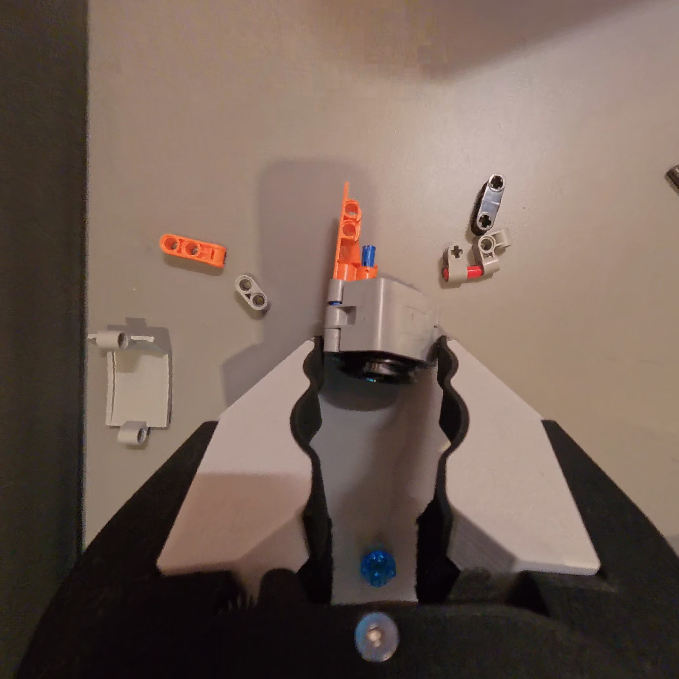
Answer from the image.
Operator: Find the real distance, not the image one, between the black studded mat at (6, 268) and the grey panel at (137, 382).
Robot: 0.057 meters
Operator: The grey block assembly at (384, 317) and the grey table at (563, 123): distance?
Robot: 0.123 meters
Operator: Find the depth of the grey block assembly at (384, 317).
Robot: 0.127 meters
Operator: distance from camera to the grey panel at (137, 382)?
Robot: 0.165 meters
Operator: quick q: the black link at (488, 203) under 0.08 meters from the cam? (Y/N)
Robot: N
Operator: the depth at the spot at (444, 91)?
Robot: 0.164 meters
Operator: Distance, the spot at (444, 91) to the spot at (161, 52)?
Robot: 0.113 meters
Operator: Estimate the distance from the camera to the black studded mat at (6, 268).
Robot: 0.151 meters
